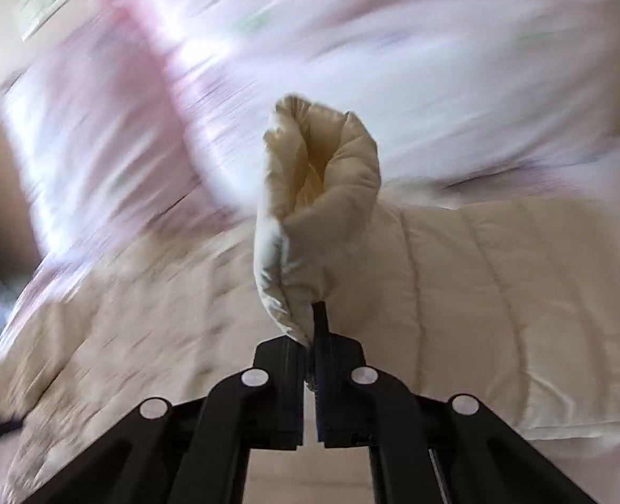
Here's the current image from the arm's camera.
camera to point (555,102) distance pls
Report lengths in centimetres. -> 20 cm
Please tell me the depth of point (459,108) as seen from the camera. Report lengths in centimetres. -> 22 cm
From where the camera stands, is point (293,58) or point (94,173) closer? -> Point (293,58)
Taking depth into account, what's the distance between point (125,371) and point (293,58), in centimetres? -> 31 cm
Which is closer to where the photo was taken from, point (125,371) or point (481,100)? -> Point (481,100)
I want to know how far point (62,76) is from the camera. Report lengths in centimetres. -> 26 cm
